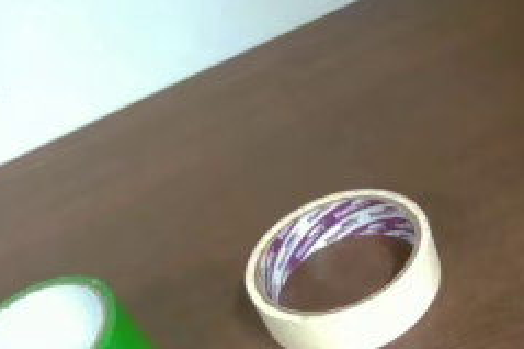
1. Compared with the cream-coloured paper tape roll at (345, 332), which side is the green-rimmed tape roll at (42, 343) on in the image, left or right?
left
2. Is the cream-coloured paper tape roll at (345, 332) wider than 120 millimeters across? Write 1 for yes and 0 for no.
0
